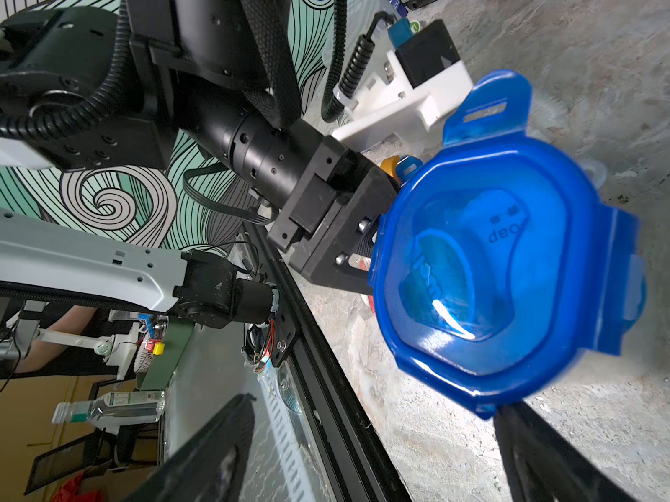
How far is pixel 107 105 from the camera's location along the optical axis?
6.08 inches

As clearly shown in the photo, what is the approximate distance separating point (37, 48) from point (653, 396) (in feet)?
1.191

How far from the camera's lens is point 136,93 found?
0.164 metres

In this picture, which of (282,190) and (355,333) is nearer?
(282,190)

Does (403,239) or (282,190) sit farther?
(282,190)

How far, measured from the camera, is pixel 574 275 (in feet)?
0.237

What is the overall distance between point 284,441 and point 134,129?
14.12 inches

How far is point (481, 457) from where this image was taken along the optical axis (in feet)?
0.655

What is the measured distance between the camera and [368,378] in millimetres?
300

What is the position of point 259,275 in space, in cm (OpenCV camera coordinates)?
(-13.3, 4.2, 53.3)

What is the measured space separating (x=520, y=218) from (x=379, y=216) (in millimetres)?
75

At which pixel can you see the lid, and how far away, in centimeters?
(501, 278), 8.7 centimeters

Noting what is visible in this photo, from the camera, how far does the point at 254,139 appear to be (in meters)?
0.182

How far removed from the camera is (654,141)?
0.549ft

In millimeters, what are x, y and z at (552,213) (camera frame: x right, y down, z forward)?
(66, -11, 79)

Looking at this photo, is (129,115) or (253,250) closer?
(129,115)

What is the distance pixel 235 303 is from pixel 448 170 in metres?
0.395

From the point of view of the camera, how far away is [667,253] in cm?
15.0
